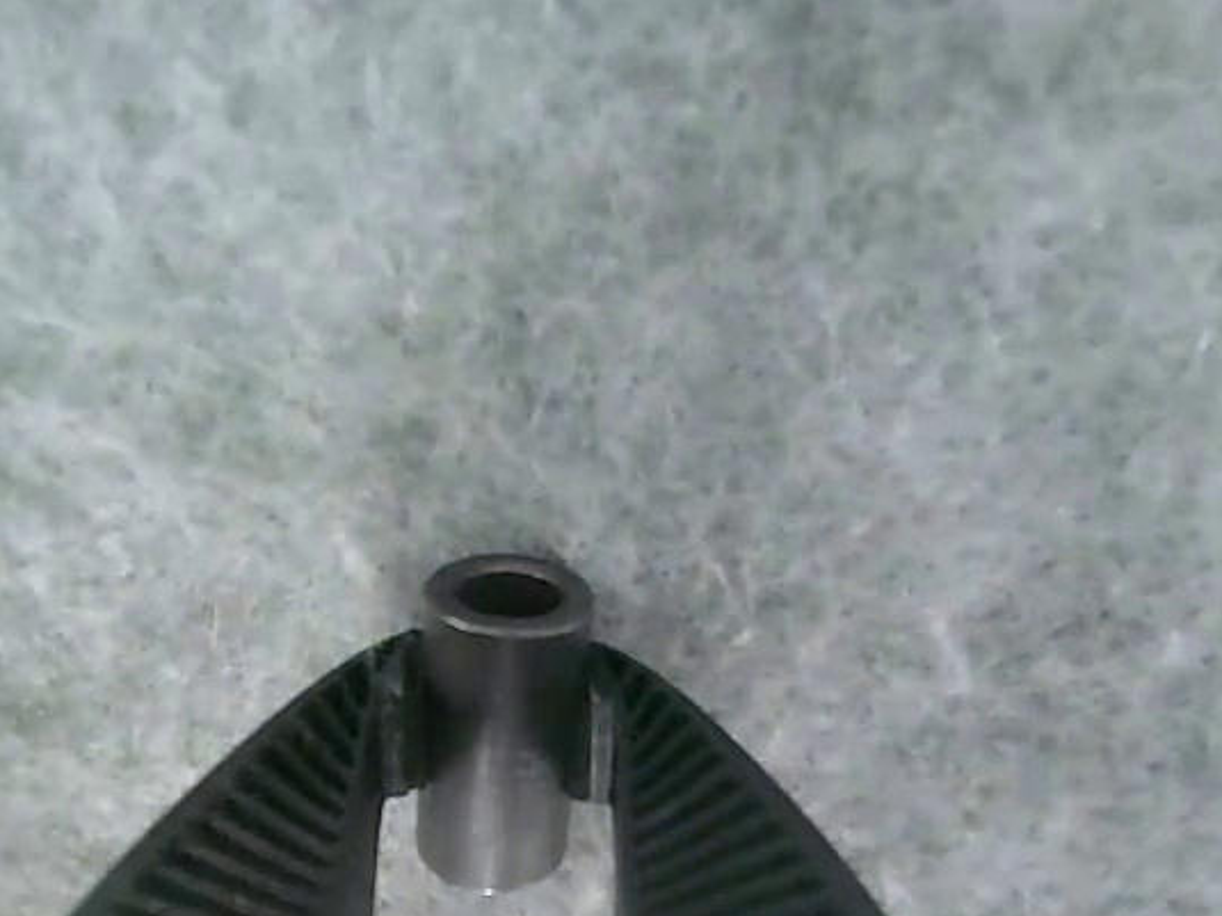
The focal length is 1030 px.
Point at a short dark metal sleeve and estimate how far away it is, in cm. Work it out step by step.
Pixel: (496, 738)
Edge pixels: (498, 890), (509, 556)
Size in the image = √((509 − 498)² + (890 − 556)²) = 334 px
True size ≈ 3.8 cm
Distance from the camera = focal length × true size / size in the image = 1030 × 3.8 / 334 = 11.7 cm
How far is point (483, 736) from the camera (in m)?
0.11
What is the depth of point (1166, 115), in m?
0.10
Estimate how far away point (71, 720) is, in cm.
12.9
